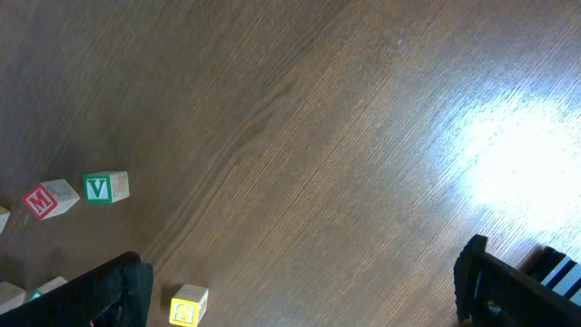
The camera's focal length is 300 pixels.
Which direction, right or left, takes the gripper closer to the green-faced cube seen at (105, 185)?
Answer: Left
Horizontally in the image, which side of the small block seen at (49, 200) is the gripper on?
Answer: Right
